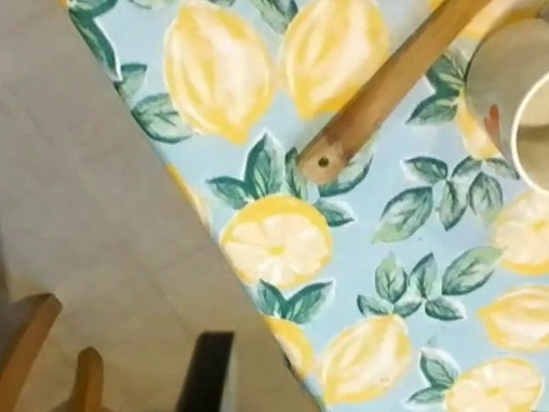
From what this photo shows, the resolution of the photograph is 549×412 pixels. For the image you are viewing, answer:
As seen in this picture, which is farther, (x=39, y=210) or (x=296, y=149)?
(x=39, y=210)

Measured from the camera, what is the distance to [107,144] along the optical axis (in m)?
1.335

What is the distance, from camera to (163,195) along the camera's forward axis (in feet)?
4.528

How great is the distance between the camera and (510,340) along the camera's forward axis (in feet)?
2.007

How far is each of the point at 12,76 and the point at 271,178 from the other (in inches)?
33.66

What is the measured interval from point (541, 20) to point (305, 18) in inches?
5.68

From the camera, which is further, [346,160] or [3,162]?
[3,162]

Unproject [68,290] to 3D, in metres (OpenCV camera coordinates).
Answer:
(-0.372, 0.154, 1.446)

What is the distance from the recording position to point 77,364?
148.2 cm

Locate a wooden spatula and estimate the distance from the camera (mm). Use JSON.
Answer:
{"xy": [406, 70], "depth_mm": 502}

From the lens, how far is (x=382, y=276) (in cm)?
58.5

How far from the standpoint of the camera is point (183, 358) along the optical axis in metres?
1.522

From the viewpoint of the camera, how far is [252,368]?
5.063ft

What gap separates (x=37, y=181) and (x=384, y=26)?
97.4cm

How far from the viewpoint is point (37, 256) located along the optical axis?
55.62 inches

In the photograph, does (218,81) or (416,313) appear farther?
(416,313)

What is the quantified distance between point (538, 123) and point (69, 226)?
3.401 ft

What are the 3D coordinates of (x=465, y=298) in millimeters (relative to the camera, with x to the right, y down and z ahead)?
(145, 71, 595)
